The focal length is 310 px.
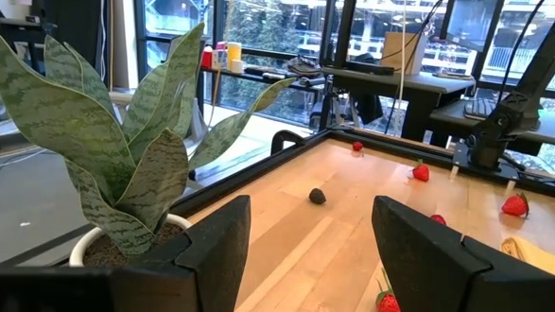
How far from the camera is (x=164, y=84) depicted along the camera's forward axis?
188 millimetres

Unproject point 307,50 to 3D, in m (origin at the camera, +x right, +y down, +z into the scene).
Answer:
(0.351, -1.216, 3.511)

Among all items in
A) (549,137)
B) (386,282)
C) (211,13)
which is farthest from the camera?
(211,13)

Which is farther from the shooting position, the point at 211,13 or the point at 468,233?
the point at 211,13

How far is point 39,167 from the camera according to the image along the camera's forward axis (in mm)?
2463

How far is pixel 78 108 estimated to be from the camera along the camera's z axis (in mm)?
159

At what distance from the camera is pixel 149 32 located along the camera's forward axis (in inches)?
169.63

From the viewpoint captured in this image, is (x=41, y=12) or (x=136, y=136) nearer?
(x=136, y=136)

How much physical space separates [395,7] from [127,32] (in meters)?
3.46

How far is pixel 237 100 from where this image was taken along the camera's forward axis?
12.269 ft

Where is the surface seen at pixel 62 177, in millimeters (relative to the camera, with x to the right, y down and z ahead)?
(-1638, 163, 2354)

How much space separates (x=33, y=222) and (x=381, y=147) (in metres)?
2.05

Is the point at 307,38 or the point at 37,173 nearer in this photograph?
the point at 37,173

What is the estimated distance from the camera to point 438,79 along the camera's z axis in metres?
1.19

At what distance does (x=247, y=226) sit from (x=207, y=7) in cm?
438.1

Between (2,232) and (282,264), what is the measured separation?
2.07 m

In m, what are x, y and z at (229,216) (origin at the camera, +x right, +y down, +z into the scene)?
(-0.013, 0.017, 0.086)

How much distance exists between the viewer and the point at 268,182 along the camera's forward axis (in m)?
0.55

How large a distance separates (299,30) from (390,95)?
2.70m

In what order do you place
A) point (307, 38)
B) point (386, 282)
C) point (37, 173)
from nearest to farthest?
point (386, 282) → point (37, 173) → point (307, 38)

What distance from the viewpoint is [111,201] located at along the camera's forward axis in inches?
8.01

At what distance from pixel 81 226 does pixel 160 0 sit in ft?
11.24

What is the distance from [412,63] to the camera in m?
1.18
